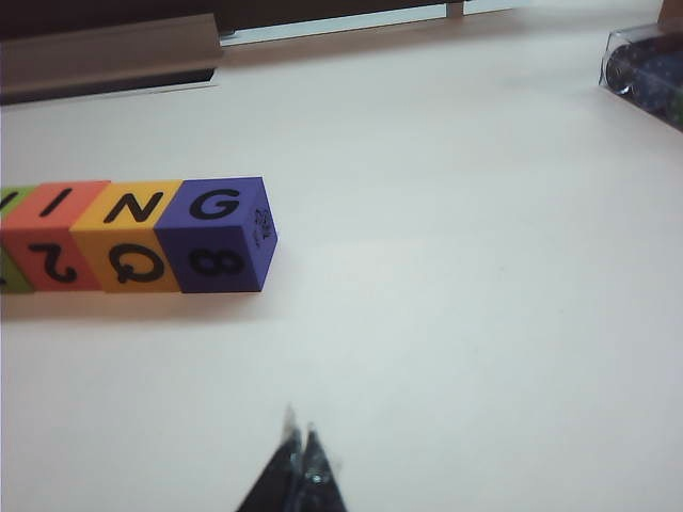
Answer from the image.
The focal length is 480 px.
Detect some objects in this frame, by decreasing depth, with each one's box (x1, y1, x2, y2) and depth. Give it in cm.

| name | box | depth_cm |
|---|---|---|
| clear plastic box | [600, 19, 683, 131] | 42.1 |
| yellow letter block | [70, 180, 182, 292] | 27.7 |
| purple letter block | [155, 178, 277, 293] | 27.1 |

